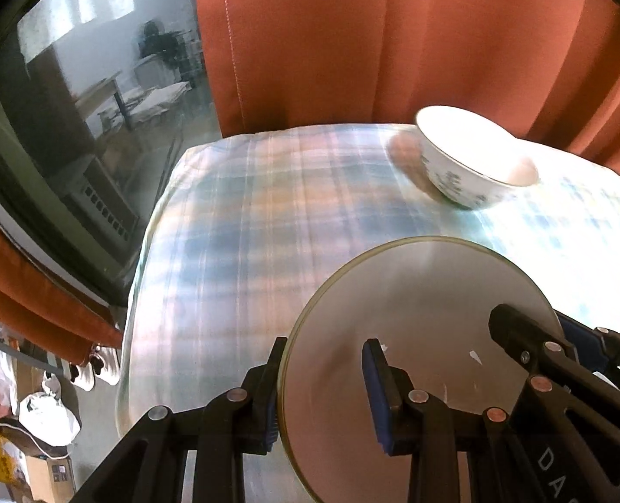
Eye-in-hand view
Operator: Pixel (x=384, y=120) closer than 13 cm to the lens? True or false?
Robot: false
